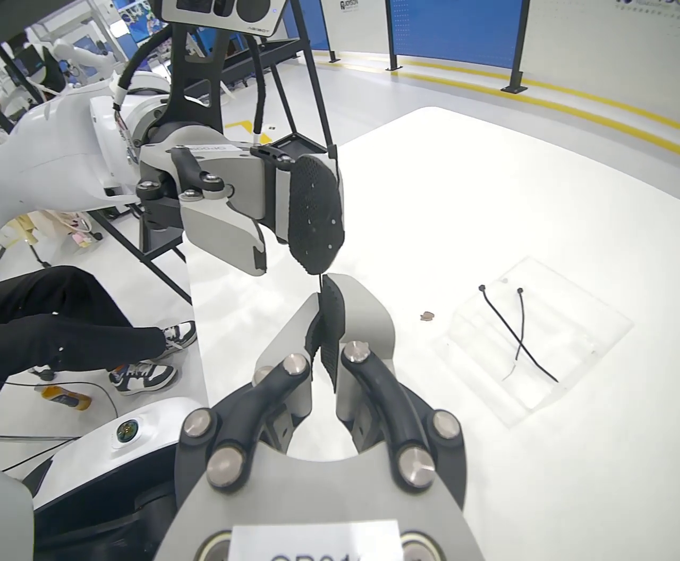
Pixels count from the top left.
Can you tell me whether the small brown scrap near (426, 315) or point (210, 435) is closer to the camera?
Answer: point (210, 435)
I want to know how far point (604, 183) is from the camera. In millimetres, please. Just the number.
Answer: 303
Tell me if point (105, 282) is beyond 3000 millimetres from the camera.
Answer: no
